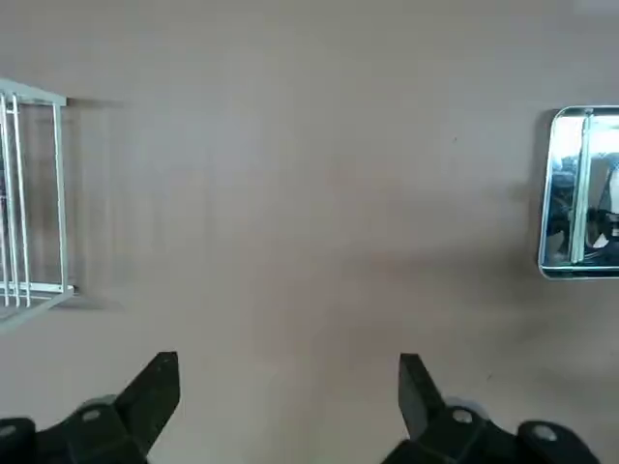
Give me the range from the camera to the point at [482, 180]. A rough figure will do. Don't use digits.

Twenty-three inches

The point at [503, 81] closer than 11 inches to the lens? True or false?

False

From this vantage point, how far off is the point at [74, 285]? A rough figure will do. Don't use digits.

Twenty-four inches

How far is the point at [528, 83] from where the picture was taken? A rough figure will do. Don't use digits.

Twenty-two inches

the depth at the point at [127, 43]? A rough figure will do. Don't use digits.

Twenty-two inches

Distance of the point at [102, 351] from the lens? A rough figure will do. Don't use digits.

Twenty-five inches

